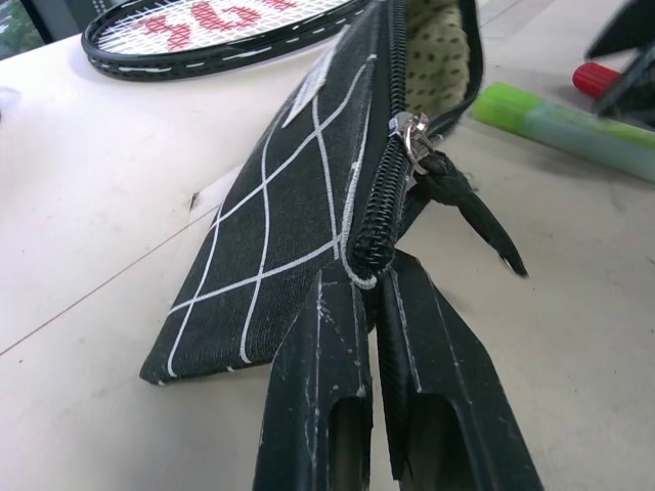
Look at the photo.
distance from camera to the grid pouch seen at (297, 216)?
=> That's 13.7 centimeters.
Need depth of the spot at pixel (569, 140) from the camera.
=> 21.5 centimeters from the camera.
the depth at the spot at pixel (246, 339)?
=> About 12.9 centimeters.
